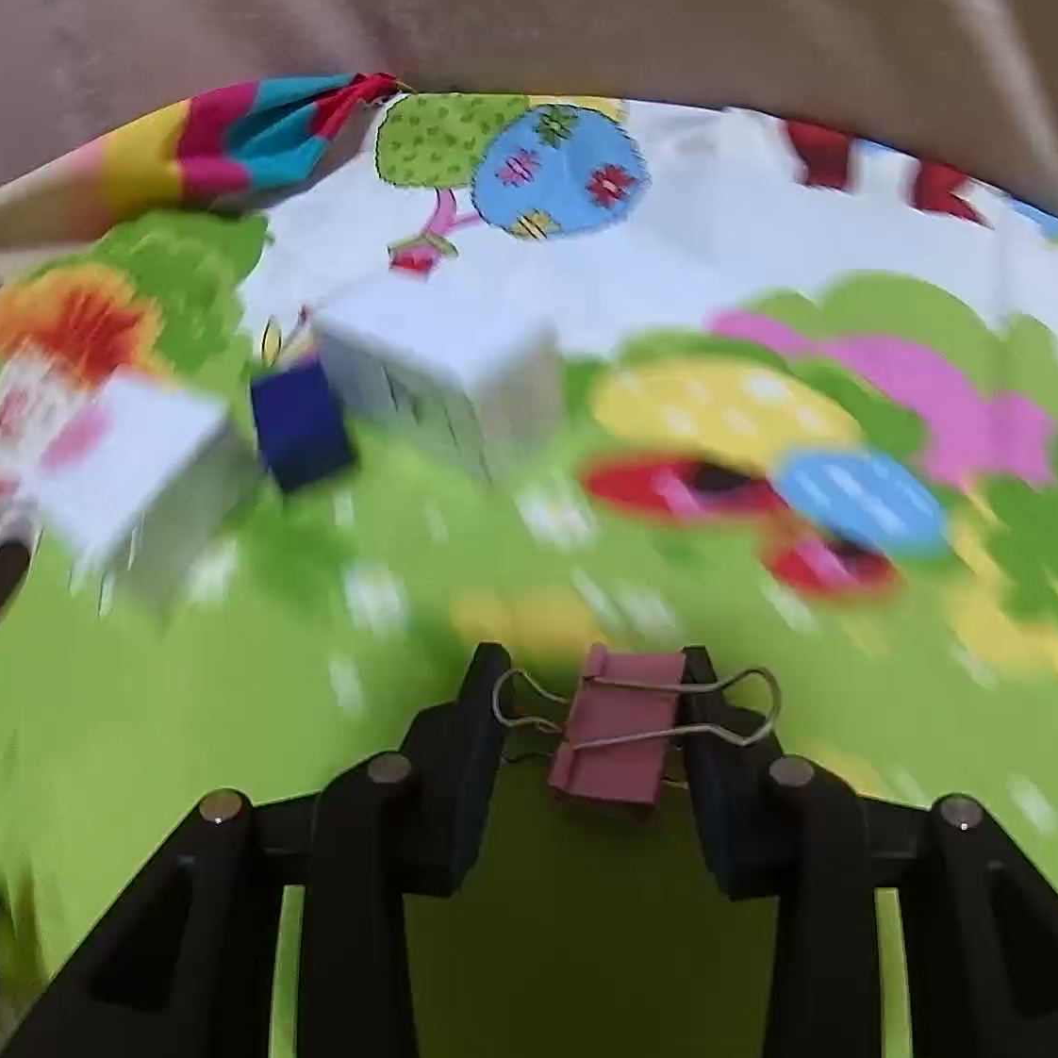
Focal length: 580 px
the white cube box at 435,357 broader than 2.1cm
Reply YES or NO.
YES

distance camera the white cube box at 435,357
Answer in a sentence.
By my estimate, the white cube box at 435,357 is 14cm from the camera.

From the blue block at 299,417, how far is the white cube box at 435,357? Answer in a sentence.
The segment joining the blue block at 299,417 and the white cube box at 435,357 has a length of 5cm.

